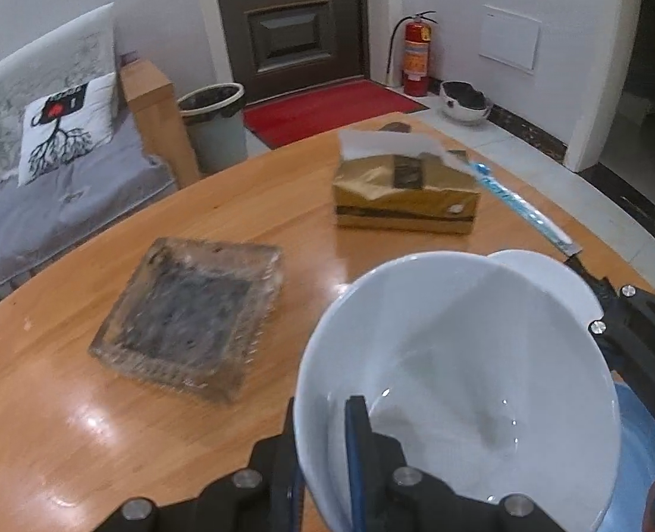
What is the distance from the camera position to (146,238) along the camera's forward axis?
44.0cm

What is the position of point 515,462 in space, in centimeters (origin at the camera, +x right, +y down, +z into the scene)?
(8.2, 8.1, 12.4)

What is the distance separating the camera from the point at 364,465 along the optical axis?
7.9 centimetres

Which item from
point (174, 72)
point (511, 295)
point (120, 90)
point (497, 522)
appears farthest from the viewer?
point (174, 72)

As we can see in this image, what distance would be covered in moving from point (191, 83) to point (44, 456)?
1584mm

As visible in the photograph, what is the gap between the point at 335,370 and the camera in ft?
0.38

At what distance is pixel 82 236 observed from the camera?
76.2 cm

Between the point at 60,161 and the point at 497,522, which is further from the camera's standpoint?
the point at 60,161

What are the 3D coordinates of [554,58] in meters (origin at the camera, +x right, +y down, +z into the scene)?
(0.948, -0.926, 1.146)

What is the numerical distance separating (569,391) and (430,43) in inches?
82.56

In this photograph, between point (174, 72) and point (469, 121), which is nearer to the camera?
point (174, 72)

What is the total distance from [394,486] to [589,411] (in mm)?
96

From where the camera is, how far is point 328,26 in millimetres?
1759

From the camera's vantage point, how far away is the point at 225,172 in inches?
20.74

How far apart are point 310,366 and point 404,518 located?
0.160 ft

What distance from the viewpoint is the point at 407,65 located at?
5.736 ft

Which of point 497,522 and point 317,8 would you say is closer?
point 497,522

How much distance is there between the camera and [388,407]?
0.466 ft

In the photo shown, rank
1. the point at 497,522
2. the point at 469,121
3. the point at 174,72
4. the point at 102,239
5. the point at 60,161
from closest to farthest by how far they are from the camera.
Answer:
1. the point at 497,522
2. the point at 102,239
3. the point at 60,161
4. the point at 174,72
5. the point at 469,121

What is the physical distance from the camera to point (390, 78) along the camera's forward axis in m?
1.92

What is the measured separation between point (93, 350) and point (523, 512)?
338 mm

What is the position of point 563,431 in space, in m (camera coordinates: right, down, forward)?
(0.097, 0.064, 0.114)

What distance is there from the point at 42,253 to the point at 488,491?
3.274 feet
